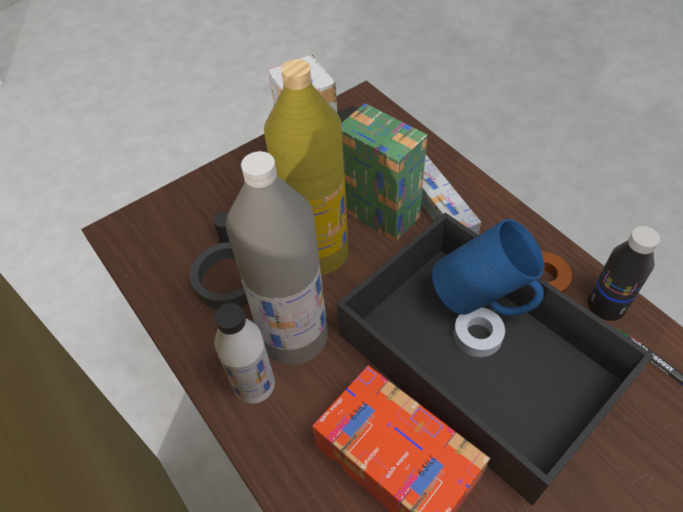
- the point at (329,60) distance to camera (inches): 99.6
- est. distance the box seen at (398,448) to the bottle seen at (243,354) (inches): 7.5
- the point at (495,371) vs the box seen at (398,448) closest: box seen at (398,448)
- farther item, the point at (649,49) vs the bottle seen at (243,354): point at (649,49)
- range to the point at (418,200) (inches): 34.3
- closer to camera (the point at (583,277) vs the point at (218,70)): point at (583,277)
